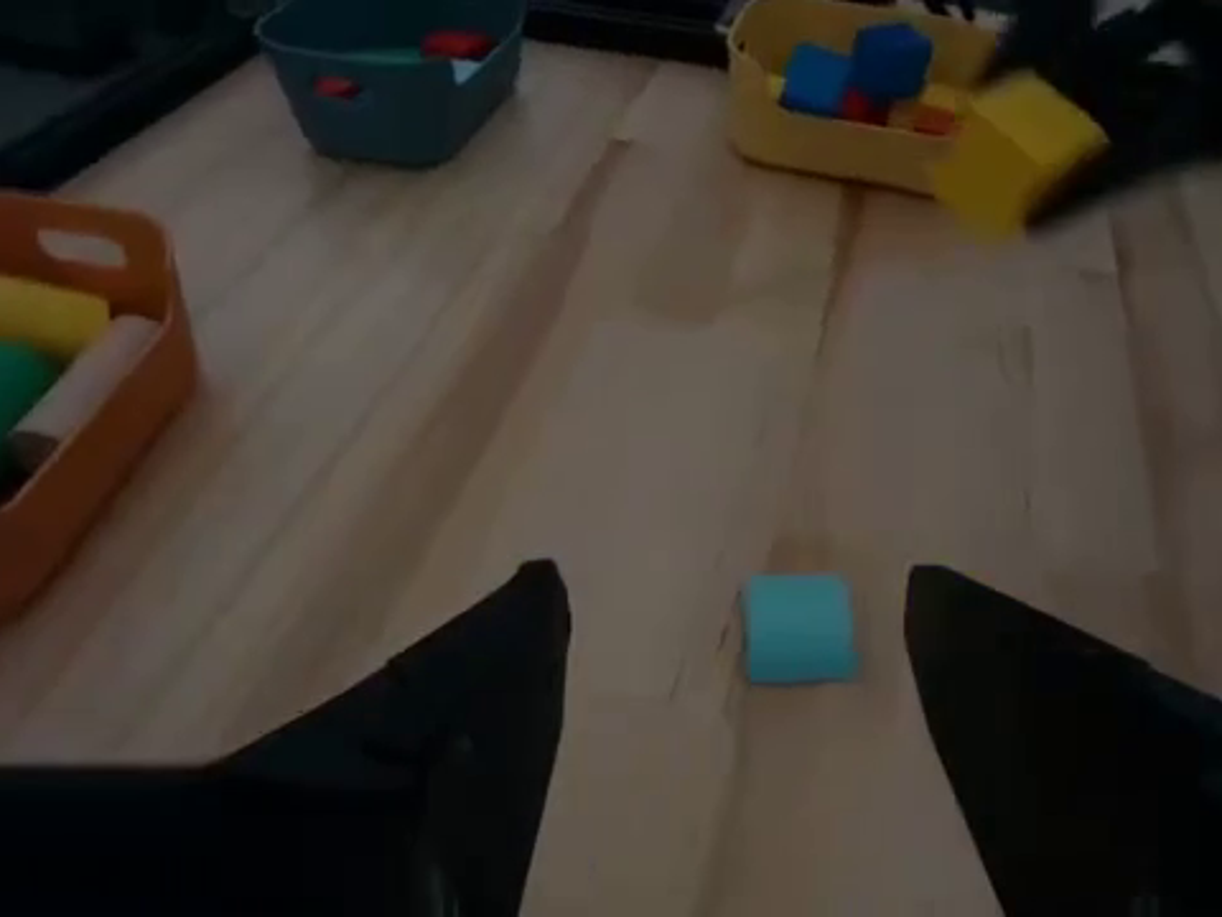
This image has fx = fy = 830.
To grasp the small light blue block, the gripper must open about 33 mm.
